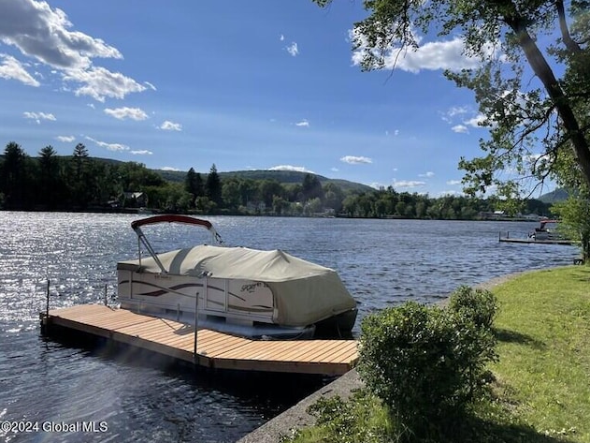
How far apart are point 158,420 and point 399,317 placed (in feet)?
20.1

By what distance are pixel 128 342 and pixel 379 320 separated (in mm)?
9565

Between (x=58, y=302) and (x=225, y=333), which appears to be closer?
(x=225, y=333)

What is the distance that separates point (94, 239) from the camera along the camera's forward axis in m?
56.0

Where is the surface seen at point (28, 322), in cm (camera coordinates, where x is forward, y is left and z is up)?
(1688, 1000, -379)

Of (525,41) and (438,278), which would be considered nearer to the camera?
(525,41)

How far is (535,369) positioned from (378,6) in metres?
7.77

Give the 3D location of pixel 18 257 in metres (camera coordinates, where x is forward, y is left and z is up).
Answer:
(36.81, 22.65, -2.91)

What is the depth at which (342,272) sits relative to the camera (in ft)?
108

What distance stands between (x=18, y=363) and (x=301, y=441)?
10.5 metres

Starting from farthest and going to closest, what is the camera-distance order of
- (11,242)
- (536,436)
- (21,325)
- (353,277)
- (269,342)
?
(11,242) → (353,277) → (21,325) → (269,342) → (536,436)

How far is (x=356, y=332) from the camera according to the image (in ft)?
52.6

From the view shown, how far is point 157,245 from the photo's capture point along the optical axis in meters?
52.1

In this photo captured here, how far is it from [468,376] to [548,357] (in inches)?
183

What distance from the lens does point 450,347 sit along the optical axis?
16.4 ft

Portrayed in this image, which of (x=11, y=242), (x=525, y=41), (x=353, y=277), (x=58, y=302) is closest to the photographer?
(x=525, y=41)

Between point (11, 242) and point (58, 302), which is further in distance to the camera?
point (11, 242)

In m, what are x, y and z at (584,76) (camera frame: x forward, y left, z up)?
(8.19, -5.30, 2.65)

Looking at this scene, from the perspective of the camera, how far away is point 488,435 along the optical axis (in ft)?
17.2

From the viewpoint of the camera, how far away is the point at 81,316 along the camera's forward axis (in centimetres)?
1526

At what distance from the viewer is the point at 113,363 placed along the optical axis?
1239 centimetres

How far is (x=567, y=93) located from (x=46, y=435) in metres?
11.7

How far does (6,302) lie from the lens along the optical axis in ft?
67.4
